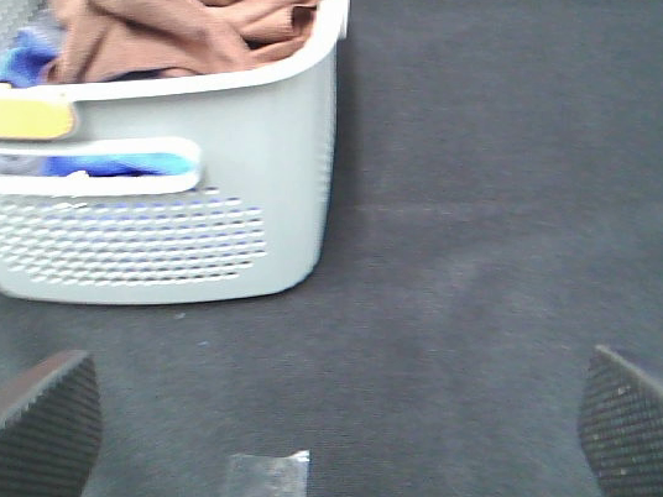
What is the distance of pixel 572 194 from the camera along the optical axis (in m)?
0.485

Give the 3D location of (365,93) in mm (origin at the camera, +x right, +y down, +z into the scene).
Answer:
(32, -147, 576)

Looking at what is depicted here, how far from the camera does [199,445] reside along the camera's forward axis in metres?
0.364

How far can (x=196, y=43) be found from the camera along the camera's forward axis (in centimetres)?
46.5

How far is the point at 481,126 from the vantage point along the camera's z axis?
21.31 inches

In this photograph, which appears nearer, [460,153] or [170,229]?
[170,229]

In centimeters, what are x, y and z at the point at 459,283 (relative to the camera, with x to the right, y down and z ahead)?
(9.1, 2.5, 43.3)

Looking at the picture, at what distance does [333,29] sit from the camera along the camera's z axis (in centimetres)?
30.4

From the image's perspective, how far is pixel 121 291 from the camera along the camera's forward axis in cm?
40.4

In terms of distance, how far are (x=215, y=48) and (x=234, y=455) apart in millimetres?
286

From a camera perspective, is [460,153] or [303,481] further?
[460,153]

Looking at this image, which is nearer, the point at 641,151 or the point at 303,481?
the point at 303,481

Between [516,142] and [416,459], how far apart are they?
29.5cm

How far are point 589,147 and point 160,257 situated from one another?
368 millimetres

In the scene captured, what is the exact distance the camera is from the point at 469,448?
359 mm

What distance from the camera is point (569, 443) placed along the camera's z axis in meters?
0.360

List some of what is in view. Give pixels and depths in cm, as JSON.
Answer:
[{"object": "brown plush towel", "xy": [184, 12], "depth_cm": 44.5}]

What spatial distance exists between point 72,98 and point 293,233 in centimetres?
15.4
